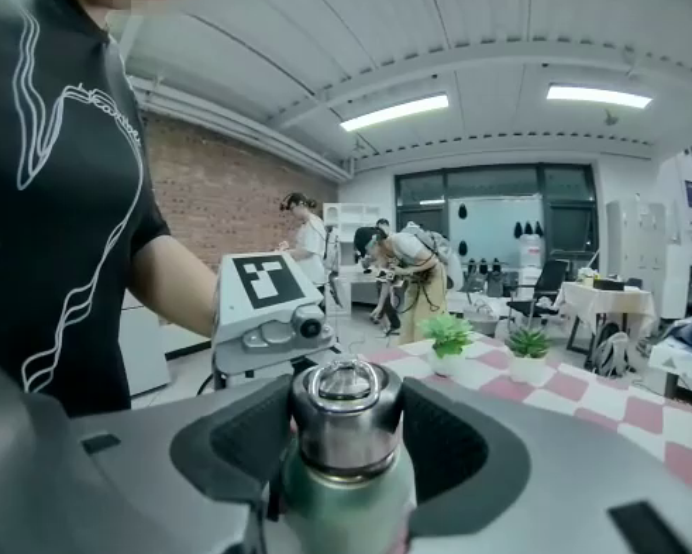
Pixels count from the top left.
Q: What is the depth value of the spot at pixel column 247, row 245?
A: Looks like 8.4 feet.
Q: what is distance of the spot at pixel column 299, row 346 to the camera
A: Roughly 0.5 feet from the viewpoint.
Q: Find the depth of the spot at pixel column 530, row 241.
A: The camera is 7.9 feet from the spot at pixel column 530, row 241.
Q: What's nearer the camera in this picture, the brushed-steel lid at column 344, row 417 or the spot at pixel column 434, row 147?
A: Should be the brushed-steel lid at column 344, row 417.
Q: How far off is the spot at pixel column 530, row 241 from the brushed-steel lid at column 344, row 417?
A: Just about 11.6 feet.
